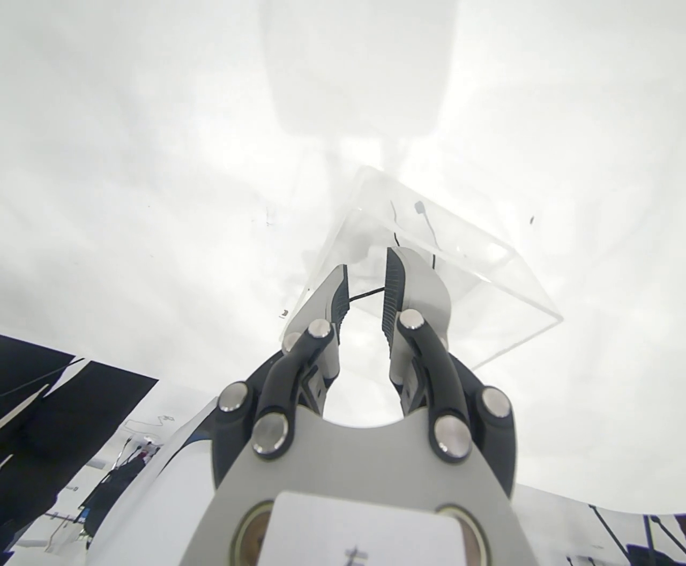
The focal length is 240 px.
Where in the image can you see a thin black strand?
(367, 293)

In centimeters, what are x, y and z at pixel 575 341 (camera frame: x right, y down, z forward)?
(13.3, 4.8, 15.0)

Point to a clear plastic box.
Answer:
(493, 292)

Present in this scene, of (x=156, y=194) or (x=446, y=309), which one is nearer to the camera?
(x=446, y=309)

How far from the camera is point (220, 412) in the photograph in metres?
0.067

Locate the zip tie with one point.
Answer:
[427,228]

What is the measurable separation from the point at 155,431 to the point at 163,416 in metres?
0.595

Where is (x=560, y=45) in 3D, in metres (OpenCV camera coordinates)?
(0.064, -0.071, 0.077)

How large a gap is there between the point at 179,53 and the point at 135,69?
24 mm

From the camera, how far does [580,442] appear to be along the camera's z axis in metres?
0.222

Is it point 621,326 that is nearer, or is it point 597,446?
point 621,326

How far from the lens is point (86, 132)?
12.1 centimetres

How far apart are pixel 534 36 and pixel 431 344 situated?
10.5cm

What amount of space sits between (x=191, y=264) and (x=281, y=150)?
11.3 centimetres

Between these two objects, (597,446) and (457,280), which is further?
(597,446)

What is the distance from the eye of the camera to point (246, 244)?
14.8cm

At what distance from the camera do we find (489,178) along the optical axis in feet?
0.339

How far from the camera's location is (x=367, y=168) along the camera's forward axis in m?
0.109

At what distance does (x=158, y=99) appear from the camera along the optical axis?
0.350ft

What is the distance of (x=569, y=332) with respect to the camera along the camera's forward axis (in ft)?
0.481
